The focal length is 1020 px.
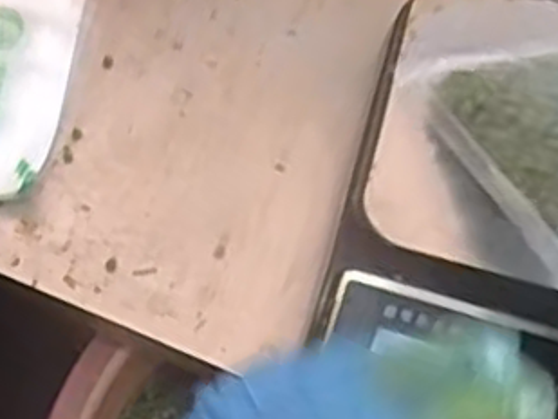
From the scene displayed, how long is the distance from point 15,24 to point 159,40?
0.255 feet

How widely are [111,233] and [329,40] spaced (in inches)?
6.26

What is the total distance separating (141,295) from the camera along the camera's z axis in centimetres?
48.5

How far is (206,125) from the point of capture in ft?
1.74

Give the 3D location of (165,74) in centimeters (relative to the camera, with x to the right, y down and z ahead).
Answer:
(-6.0, -7.1, 54.1)

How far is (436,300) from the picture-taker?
0.47 m

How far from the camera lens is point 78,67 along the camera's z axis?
0.53 metres

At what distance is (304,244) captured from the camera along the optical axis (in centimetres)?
50.8

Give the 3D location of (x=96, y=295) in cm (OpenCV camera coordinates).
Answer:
(-8.6, 4.1, 48.1)

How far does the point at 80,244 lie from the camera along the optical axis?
1.609 ft

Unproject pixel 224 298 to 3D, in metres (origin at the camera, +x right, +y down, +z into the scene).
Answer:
(-0.026, 0.042, 0.490)

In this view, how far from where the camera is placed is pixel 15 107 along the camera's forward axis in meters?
0.51

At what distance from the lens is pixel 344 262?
1.551 ft

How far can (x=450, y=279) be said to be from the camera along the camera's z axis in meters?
0.47

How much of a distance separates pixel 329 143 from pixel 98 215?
121mm

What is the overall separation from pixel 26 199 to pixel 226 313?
11.5cm
